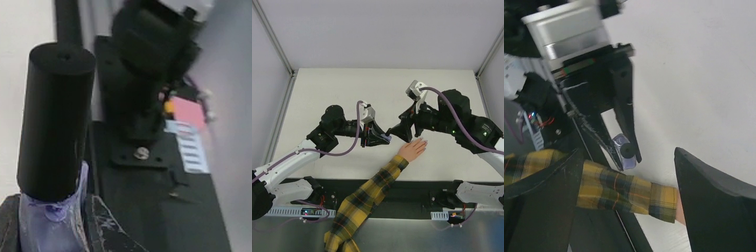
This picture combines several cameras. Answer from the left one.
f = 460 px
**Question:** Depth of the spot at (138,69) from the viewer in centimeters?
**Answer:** 46.8 cm

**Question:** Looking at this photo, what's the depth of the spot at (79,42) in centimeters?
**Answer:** 59.6 cm

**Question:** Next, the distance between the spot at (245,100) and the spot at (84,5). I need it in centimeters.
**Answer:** 25.1 cm

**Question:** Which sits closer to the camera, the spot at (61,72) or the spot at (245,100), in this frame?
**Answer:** The spot at (61,72)

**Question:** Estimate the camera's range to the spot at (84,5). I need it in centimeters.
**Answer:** 64.2 cm

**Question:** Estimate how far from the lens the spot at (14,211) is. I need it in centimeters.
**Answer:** 12.2 cm

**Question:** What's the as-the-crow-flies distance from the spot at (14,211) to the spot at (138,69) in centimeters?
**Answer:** 35.8 cm

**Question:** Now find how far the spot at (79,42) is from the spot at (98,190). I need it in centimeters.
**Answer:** 21.7 cm

